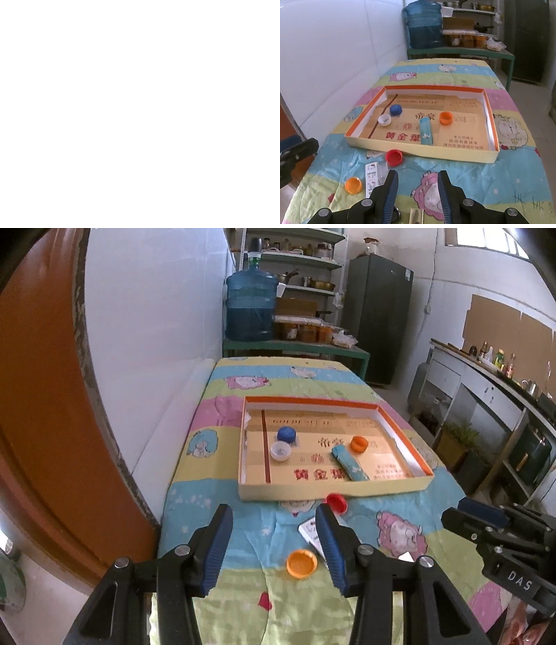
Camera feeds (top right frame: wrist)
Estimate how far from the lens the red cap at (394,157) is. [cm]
About 25.5 centimeters.
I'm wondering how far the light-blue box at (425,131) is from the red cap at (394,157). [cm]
Close to 8.0 centimeters.
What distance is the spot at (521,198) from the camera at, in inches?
6.4 inches from the camera.
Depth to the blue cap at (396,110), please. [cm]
Looks like 35.5 centimeters.
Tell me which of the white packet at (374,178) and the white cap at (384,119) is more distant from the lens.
Probably the white cap.
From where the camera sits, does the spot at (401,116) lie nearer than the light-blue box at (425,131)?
no
